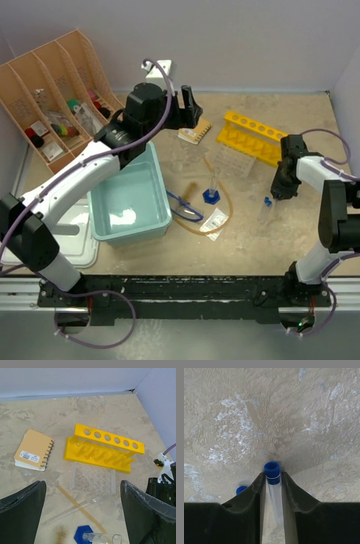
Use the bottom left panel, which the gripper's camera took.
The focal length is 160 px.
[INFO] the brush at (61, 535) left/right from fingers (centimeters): left 6.5
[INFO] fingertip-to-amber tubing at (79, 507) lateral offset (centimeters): left 2.3
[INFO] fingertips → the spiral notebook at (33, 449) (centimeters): 33.3
